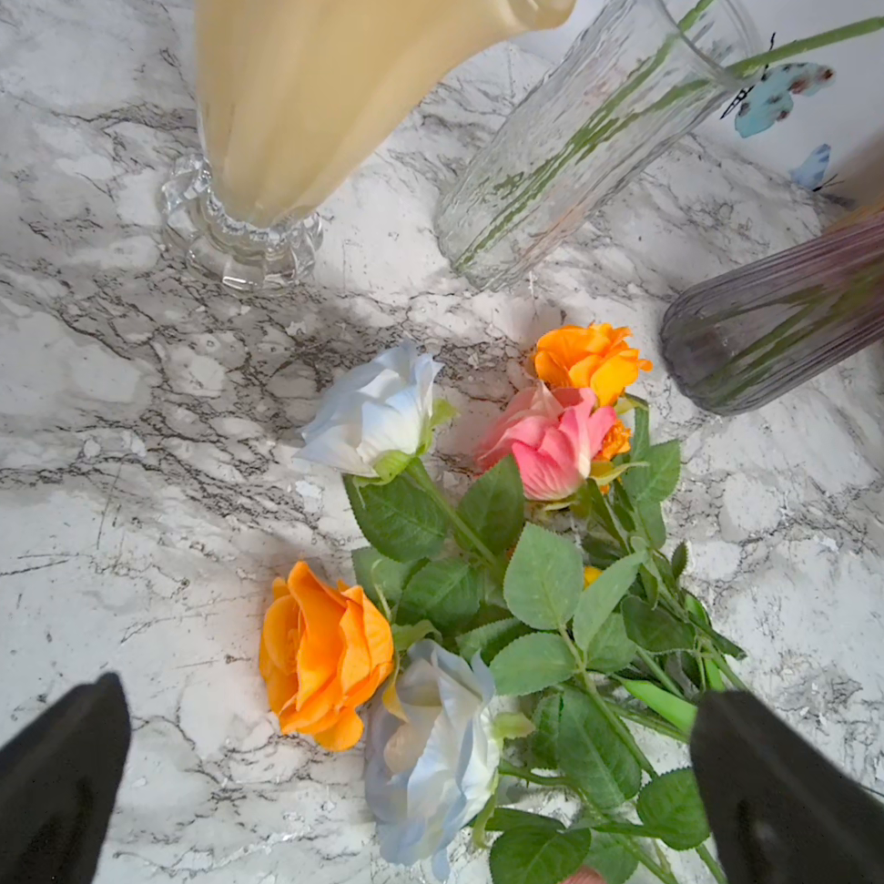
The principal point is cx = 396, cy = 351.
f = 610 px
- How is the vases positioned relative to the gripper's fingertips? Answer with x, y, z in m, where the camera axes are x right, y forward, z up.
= (0.091, 0.219, 0.168)
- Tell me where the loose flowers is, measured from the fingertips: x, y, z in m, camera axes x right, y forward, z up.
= (0.052, 0.189, -0.045)
